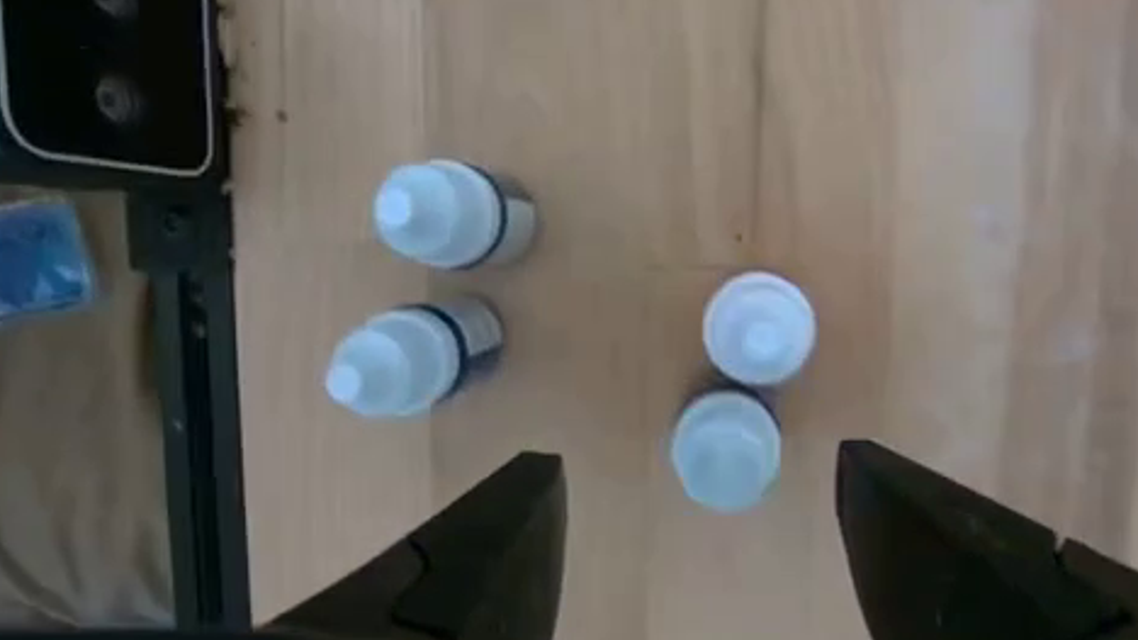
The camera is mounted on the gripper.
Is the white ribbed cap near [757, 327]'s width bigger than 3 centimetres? No
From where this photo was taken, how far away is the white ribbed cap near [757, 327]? 11.2 centimetres
